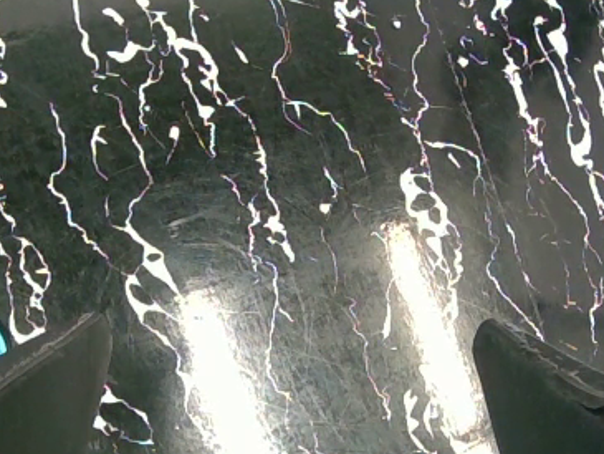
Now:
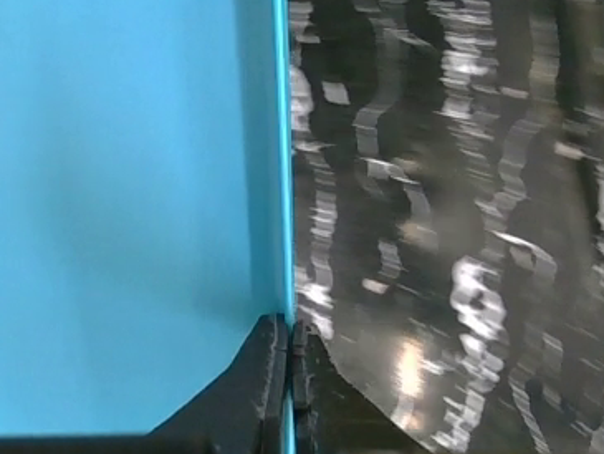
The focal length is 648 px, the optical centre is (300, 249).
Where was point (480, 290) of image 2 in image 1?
[430, 196]
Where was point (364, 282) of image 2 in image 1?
[320, 207]
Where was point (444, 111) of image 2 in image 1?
[347, 51]
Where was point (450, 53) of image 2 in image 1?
[338, 4]
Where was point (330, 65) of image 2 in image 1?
[236, 34]
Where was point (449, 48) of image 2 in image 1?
[335, 1]
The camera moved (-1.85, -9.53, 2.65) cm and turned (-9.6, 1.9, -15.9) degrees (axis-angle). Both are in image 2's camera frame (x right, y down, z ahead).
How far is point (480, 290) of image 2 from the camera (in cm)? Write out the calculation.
In image 1: (430, 196)
Lens distortion: small
Without the rotation = (430, 196) rotated by (9.6, -1.9, 15.9) degrees = (436, 122)
Shift in y = 122 - 290 = -168 px
Pixels from centre = 122 - 249 = -127 px
Depth = (focal length · move down - pixels from centre · move ahead) / shift = (648 · (-9.53) - (-127) · 2.65) / (-168) = (-6175.44 - (-336.55)) / (-168) = -5838.89 / (-168) = 34.8 cm
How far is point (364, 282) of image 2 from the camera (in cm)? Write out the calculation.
In image 1: (320, 207)
Lens distortion: small
Without the rotation = (320, 207) rotated by (9.6, -1.9, 15.9) degrees = (325, 102)
Shift in y = 102 - 282 = -180 px
Pixels from centre = 102 - 249 = -147 px
Depth = (focal length · move down - pixels from centre · move ahead) / shift = (648 · (-9.53) - (-147) · 2.65) / (-180) = (-6175.44 - (-389.55)) / (-180) = -5785.89 / (-180) = 32.1 cm
